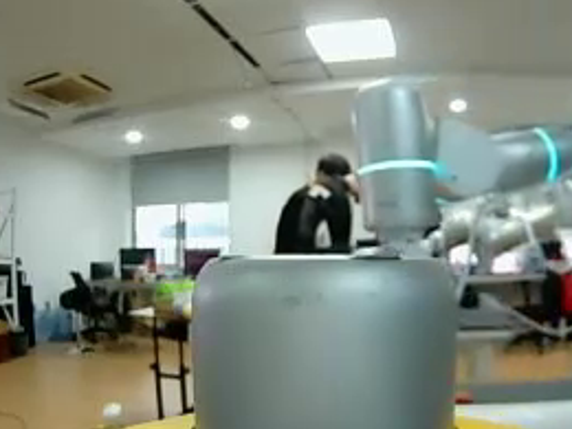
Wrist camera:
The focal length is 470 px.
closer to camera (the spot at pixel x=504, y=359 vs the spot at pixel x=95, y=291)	spot at pixel x=504, y=359
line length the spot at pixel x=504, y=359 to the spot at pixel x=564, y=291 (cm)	112
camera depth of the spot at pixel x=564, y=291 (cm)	400
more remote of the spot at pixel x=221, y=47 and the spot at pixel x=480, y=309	spot at pixel x=221, y=47
